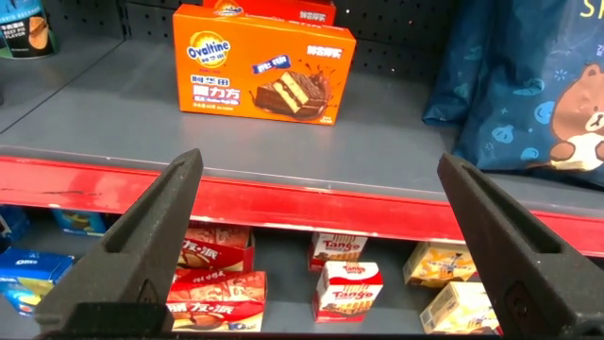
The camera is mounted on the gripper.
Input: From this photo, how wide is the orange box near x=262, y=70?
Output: 10 cm
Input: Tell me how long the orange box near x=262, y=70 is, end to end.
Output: 17 cm
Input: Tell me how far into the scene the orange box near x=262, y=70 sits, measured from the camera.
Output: 32 cm
